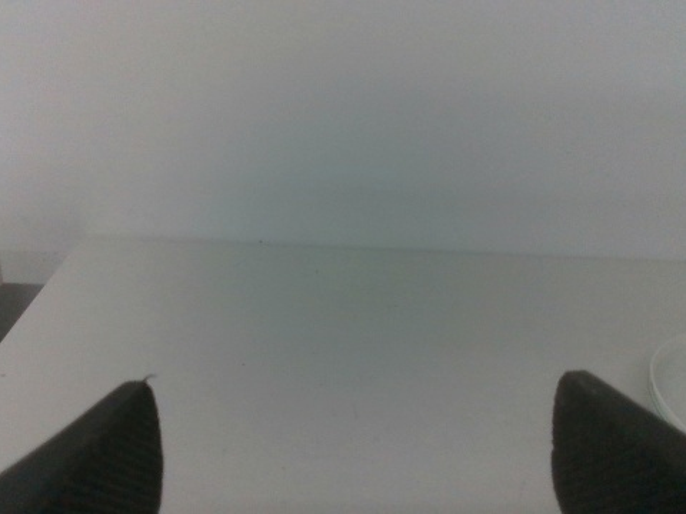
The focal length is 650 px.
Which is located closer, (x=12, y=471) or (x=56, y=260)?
(x=12, y=471)

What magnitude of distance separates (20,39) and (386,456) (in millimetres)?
468

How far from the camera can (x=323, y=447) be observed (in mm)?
393

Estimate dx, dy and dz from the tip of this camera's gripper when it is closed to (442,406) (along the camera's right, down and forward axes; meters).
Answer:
(0.064, 0.070, 0.319)

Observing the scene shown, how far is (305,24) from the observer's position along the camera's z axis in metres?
0.572

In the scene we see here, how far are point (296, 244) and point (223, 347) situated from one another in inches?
7.94

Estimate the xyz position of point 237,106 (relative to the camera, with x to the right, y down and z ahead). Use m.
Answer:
(-0.097, -0.140, 0.600)

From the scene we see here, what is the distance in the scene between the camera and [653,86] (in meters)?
0.617

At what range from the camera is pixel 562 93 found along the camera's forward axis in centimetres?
61.5

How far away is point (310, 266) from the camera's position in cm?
61.5

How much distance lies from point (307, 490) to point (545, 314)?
0.294 metres

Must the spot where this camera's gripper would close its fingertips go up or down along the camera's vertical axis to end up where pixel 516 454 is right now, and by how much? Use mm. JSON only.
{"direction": "down", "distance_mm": 90}

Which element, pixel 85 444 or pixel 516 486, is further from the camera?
pixel 516 486

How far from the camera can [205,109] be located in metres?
0.599

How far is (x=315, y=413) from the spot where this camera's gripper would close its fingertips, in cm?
31.1

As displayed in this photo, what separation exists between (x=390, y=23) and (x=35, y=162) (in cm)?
35.5

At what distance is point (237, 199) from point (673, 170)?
1.437 feet

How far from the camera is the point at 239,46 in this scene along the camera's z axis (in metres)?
0.576

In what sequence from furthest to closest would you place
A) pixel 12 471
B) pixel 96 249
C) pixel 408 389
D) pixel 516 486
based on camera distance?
pixel 96 249 → pixel 408 389 → pixel 516 486 → pixel 12 471

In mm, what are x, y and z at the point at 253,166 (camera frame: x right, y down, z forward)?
(-87, -88, 627)

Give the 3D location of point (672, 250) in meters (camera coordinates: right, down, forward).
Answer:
(0.351, -0.007, 0.698)

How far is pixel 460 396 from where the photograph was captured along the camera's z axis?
1.475ft

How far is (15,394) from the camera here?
41.9 cm

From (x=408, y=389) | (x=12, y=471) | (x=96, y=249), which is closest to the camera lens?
(x=12, y=471)

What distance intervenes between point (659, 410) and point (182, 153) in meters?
0.455

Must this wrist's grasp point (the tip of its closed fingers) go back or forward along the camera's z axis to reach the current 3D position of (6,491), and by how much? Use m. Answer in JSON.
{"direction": "back", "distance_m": 0.039}

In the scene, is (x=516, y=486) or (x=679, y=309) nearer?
(x=516, y=486)
